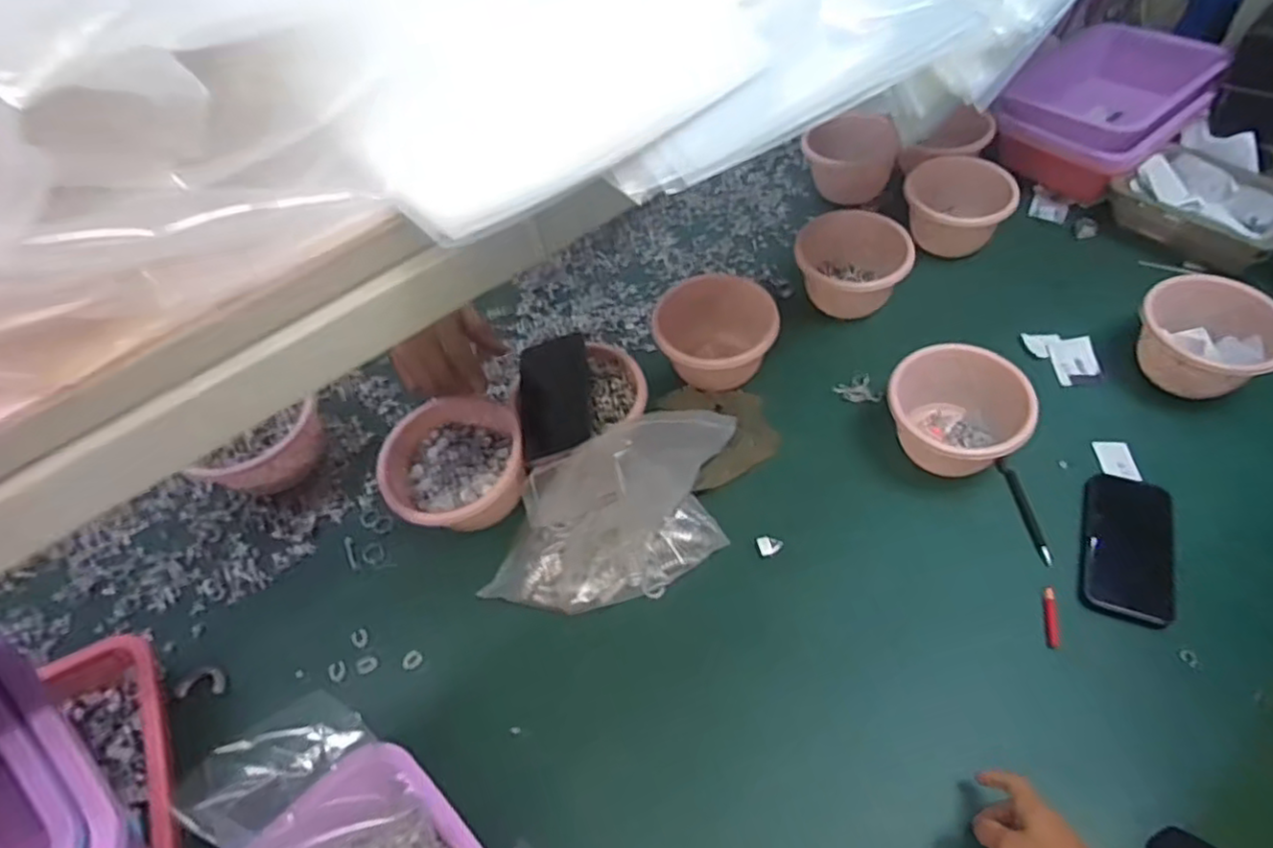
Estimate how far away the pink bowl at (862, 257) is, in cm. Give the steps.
Edge pixels: (794, 256), (916, 256)
True span across the view: about 16.5 cm
Span in the image = 916 - 794 = 122 px
Focal length: about 670 px
Depth = focal length * true span / span in the image = 670 * 16.5 / 122 = 90.6 cm
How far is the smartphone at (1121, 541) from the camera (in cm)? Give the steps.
Edge pixels: (1127, 479), (1127, 619)
True span across the view: about 14.5 cm
Span in the image = 619 - 479 = 140 px
Depth = focal length * true span / span in the image = 670 * 14.5 / 140 = 69.4 cm
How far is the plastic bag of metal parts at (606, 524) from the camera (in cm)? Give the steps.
Edge pixels: (479, 596), (734, 418)
True span across the view: about 30.7 cm
Span in the image = sqrt((734 - 479)^2 + (596 - 418)^2) = 311 px
Depth = focal length * true span / span in the image = 670 * 30.7 / 311 = 66.1 cm
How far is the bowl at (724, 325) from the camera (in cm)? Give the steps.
Edge pixels: (651, 330), (780, 330)
True span across the view: about 16.0 cm
Span in the image = 780 - 651 = 129 px
Depth = focal length * true span / span in the image = 670 * 16.0 / 129 = 83.1 cm
